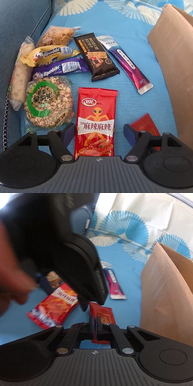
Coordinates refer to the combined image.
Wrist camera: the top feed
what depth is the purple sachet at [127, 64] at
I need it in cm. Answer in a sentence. It's roughly 20.4 cm from the lens.
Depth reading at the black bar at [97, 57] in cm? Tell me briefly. Approximately 19.9 cm.
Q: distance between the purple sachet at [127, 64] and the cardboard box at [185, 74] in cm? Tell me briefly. Around 11.6 cm.
